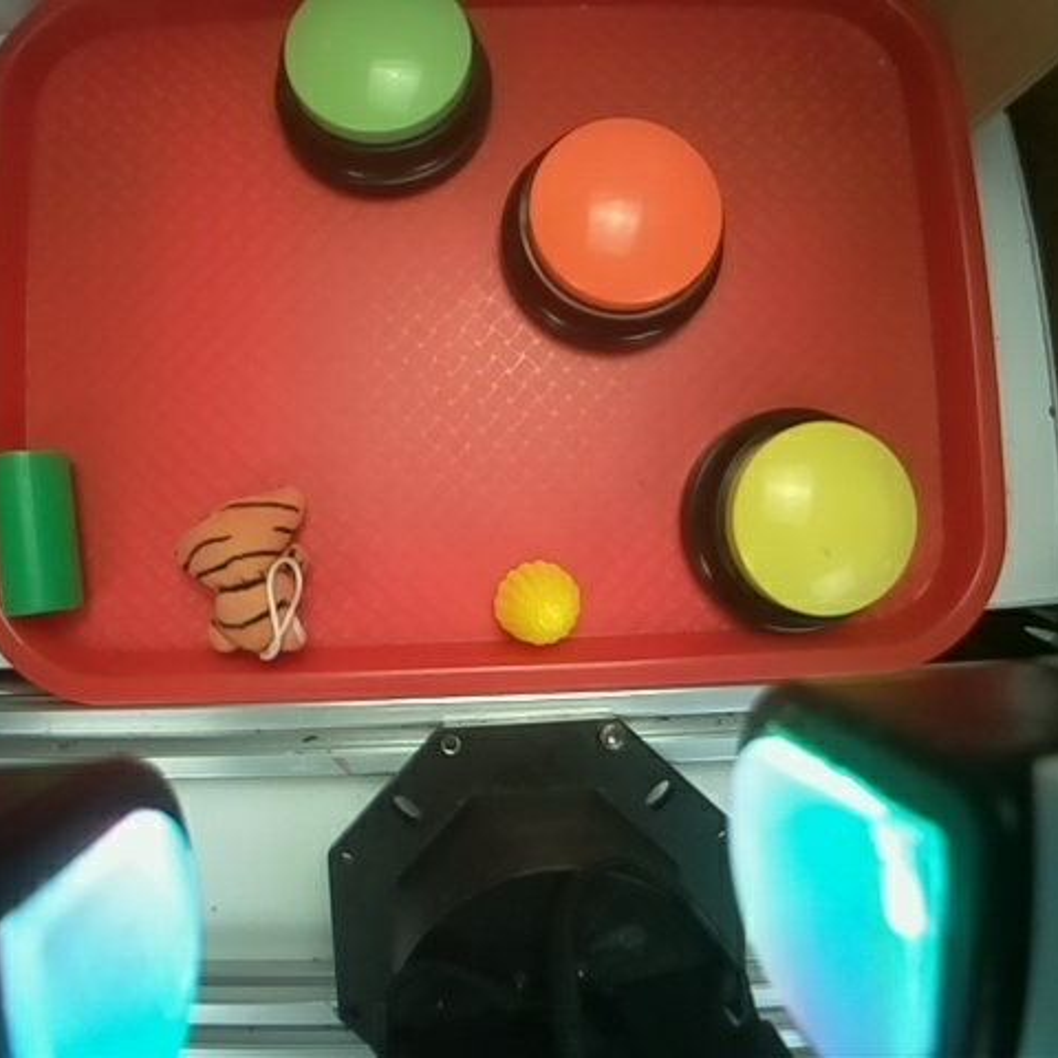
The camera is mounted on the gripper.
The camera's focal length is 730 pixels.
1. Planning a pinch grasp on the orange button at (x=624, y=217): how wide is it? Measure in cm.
7.3 cm
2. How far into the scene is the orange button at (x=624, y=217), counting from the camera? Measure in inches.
10.4 in
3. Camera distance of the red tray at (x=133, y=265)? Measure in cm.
29.6 cm
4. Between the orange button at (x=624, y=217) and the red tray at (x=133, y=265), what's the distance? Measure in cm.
20.0 cm
